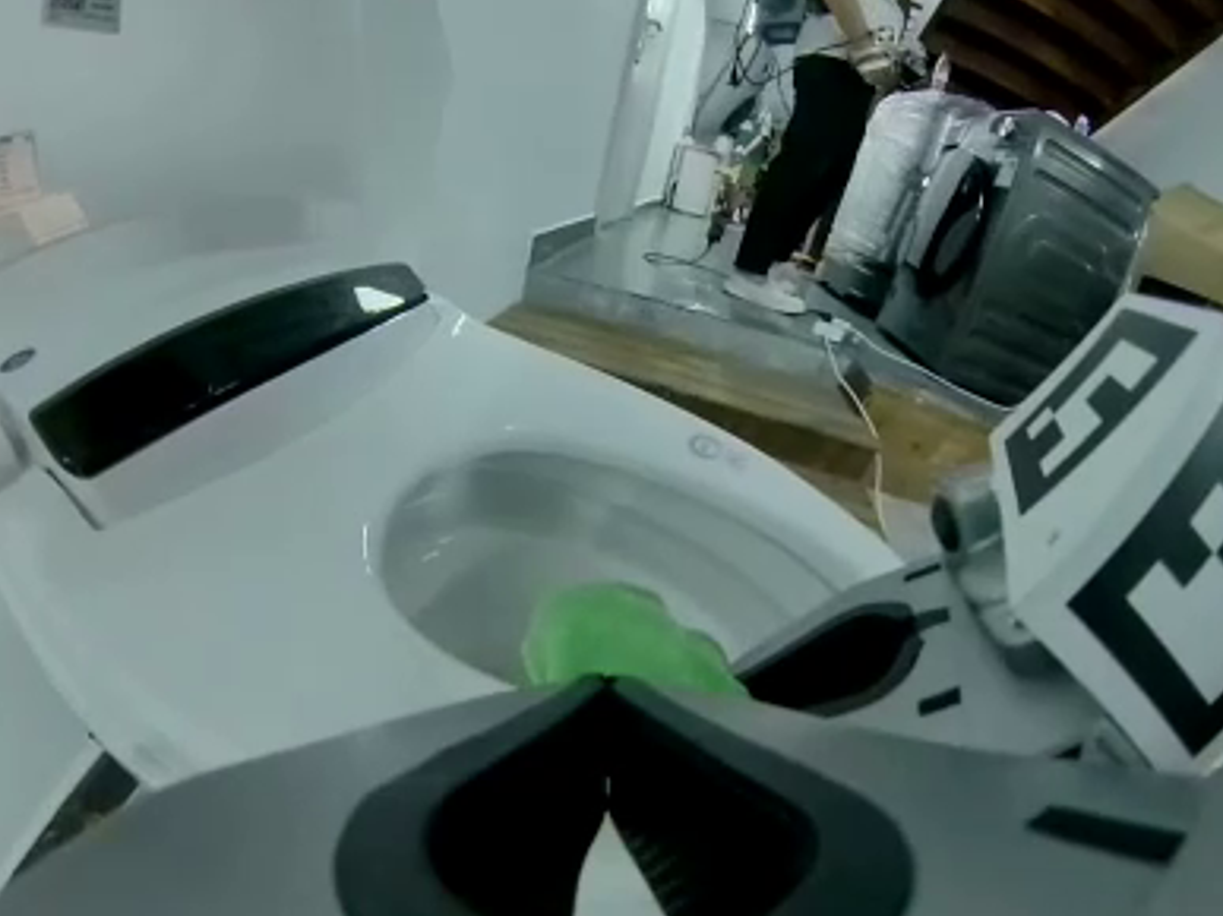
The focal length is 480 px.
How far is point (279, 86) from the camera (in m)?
0.26
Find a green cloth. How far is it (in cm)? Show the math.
Position in the image: (583, 626)
Edges: (530, 631), (716, 643)
Apparent size = sqrt((716 - 530)**2 + (643 - 631)**2) = 186 px
Physical size ~ 6.2 cm
Distance = focal length * physical size / apparent size = 480 * 6.2 / 186 = 16.0 cm
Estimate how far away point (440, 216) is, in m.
0.81
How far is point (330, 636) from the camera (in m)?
0.18
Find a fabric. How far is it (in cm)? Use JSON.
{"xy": [807, 172], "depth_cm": 129.8}
